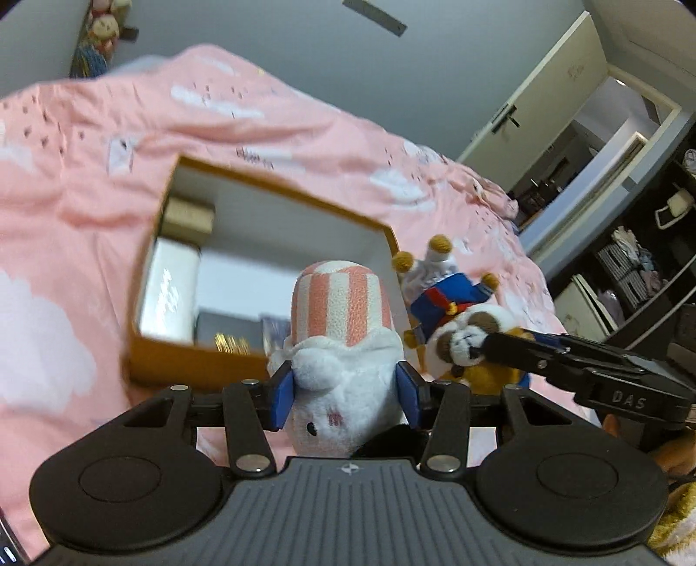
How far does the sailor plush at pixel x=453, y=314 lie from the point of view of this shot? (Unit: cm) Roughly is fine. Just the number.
22
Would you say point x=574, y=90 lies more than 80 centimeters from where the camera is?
Yep
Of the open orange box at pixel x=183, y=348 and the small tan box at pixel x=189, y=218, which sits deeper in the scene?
small tan box
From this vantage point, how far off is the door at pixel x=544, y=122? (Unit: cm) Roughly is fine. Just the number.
186
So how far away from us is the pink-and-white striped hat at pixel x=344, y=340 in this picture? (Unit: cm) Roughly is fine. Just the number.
14
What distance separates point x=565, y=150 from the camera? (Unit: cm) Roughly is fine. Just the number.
373
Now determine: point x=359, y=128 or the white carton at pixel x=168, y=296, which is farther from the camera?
point x=359, y=128
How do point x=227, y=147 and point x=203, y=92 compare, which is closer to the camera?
point x=227, y=147
